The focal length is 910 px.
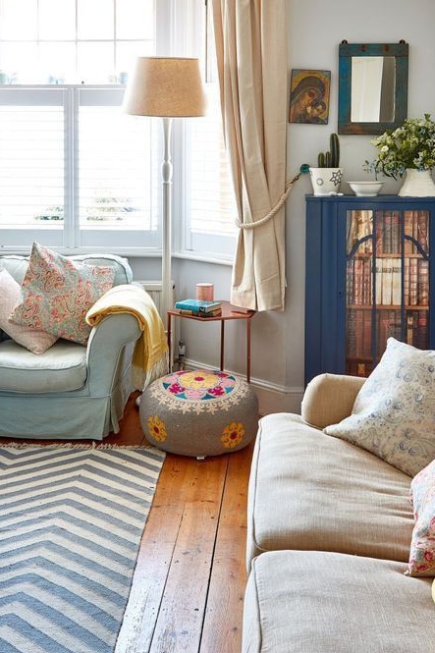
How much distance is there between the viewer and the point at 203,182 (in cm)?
523

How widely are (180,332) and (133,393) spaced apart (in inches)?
20.4

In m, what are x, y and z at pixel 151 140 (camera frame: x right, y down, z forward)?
(-0.39, -1.09, 5.27)

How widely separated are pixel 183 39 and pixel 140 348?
1.88 metres

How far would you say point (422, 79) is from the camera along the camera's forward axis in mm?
4646

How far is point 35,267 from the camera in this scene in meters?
4.65

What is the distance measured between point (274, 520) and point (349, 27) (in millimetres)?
3102

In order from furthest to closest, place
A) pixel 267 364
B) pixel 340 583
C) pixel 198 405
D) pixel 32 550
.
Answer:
1. pixel 267 364
2. pixel 198 405
3. pixel 32 550
4. pixel 340 583

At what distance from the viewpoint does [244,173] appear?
4741mm

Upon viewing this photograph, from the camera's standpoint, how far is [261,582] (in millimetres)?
2130

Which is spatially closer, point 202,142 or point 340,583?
point 340,583

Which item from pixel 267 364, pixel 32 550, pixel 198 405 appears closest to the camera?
pixel 32 550

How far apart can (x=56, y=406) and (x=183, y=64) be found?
181 centimetres

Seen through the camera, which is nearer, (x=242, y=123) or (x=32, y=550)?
(x=32, y=550)

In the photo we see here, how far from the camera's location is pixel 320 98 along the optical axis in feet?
15.4

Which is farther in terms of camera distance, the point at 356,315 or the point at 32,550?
the point at 356,315

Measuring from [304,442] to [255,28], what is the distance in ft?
8.50

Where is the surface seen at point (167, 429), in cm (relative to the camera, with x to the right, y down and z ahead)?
(-22, 46, 412)

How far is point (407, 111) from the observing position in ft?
15.3

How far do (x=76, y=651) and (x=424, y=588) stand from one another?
106cm

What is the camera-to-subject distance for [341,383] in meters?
3.20

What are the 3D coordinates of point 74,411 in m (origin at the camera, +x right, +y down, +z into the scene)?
(-0.68, 0.40, 4.36)

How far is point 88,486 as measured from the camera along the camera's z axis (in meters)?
3.87
